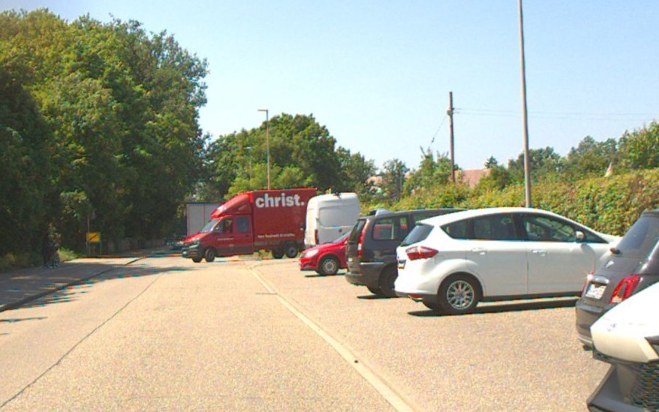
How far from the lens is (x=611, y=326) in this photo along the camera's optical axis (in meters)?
7.89

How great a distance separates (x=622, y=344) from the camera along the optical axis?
7768 millimetres

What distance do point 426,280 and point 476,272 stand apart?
2.59 ft

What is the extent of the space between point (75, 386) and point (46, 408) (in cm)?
147

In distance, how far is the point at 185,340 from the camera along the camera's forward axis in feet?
53.9

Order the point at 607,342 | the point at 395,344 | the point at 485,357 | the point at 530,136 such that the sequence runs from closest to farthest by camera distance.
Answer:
the point at 607,342, the point at 485,357, the point at 395,344, the point at 530,136

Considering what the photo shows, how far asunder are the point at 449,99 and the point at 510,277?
4812 centimetres

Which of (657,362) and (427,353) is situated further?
(427,353)

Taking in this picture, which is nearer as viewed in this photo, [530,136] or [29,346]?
[29,346]

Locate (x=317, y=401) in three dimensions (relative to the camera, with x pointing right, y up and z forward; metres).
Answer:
(-0.11, -1.63, 10.65)

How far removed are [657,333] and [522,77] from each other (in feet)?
76.6

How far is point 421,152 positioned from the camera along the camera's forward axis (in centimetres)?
7776

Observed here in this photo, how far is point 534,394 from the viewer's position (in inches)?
419

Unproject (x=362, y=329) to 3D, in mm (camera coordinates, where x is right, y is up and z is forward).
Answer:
(460, -1693, 17615)

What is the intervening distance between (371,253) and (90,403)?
1529cm

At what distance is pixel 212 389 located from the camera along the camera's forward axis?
449 inches

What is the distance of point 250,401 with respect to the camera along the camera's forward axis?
10.6 meters

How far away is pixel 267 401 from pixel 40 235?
60568mm

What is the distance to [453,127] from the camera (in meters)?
67.3

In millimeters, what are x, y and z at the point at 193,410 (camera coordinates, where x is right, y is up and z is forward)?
(-1136, -1629, 10055)

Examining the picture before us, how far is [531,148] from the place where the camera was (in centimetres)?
3051

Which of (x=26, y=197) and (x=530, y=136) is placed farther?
(x=26, y=197)

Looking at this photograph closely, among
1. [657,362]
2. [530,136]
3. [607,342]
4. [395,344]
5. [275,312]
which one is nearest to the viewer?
[657,362]
